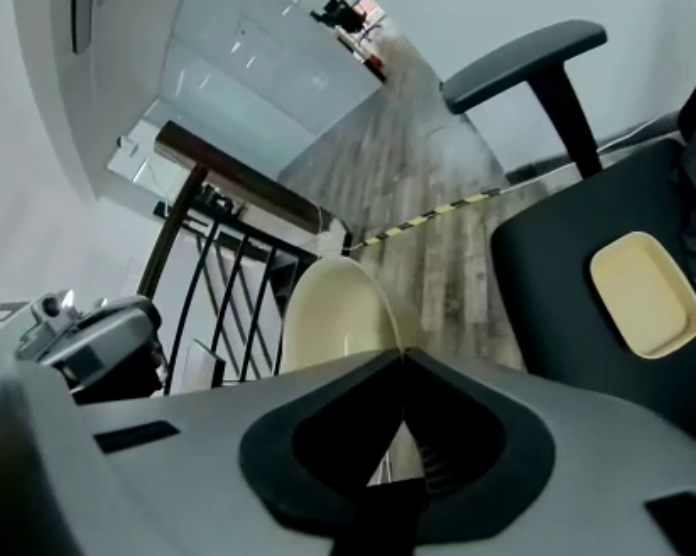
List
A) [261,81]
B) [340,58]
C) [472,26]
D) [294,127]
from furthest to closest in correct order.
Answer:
[294,127], [261,81], [340,58], [472,26]

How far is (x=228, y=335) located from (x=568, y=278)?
2877 mm

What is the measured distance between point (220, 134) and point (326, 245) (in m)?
3.22

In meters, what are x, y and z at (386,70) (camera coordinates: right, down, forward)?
(0.359, -2.436, 2.374)

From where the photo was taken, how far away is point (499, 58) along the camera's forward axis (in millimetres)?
221

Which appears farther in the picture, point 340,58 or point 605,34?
point 340,58

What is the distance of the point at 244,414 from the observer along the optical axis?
0.07m

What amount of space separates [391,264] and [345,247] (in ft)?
1.37

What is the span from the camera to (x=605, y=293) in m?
0.28

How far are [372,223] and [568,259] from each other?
1331 millimetres

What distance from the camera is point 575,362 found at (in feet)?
0.98

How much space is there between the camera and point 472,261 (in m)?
0.97

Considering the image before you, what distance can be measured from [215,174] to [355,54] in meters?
2.08

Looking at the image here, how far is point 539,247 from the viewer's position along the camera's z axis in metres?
0.37

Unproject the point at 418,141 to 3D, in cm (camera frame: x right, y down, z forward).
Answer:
(44.9, -91.0, 149.3)

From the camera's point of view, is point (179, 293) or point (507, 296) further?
point (179, 293)

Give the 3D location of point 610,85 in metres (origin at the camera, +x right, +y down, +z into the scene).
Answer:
(0.760, -0.540, 0.362)

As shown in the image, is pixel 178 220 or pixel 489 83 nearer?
pixel 489 83

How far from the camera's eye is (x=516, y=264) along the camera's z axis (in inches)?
15.92

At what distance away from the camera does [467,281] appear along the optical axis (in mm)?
969

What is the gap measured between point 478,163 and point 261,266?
248.8 centimetres

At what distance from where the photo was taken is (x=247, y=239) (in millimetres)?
1442

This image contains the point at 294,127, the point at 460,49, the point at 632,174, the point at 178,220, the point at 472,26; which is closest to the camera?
the point at 632,174
